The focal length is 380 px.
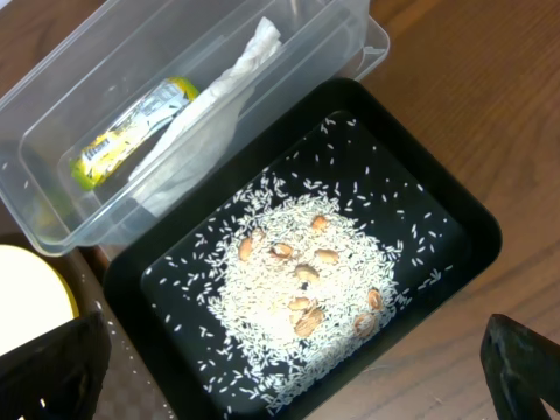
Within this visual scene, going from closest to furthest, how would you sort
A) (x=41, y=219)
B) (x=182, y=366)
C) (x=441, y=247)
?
(x=41, y=219), (x=441, y=247), (x=182, y=366)

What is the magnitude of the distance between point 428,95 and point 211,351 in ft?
0.952

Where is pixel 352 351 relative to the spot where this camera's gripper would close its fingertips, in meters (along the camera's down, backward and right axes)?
(0.078, -0.204, 0.055)

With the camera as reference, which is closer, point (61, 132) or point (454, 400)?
point (454, 400)

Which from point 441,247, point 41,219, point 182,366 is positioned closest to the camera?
point 41,219

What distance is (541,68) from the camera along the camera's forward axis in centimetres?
31.2

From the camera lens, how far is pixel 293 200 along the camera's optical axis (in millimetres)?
331

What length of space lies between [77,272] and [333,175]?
0.256 metres

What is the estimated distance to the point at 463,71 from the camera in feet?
1.065

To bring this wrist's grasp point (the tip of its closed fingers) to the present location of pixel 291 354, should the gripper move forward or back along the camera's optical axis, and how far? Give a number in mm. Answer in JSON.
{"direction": "forward", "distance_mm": 213}

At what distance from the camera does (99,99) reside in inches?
13.45

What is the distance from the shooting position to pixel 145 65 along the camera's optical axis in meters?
0.347

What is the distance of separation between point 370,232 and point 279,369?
13.4cm

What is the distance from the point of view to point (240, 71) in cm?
33.3

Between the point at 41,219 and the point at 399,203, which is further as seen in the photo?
the point at 399,203

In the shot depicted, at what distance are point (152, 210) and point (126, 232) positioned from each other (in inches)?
1.07

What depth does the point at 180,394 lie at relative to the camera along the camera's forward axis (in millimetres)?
305

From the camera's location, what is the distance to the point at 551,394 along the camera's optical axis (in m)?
0.070

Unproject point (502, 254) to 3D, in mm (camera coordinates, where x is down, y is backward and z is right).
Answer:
(35, -293, 176)

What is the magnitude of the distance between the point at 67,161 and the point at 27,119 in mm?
57

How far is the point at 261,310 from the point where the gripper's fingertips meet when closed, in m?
0.229

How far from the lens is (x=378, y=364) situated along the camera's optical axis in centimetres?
29.7

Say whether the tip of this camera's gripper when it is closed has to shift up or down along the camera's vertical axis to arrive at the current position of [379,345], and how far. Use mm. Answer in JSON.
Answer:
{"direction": "down", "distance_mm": 70}

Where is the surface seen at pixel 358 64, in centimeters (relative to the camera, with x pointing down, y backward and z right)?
(-13.3, -34.2, 7.2)

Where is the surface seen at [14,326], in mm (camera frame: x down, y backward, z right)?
(109, -361, -250)

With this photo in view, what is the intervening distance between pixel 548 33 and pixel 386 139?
0.169 m

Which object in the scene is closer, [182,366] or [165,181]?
[165,181]
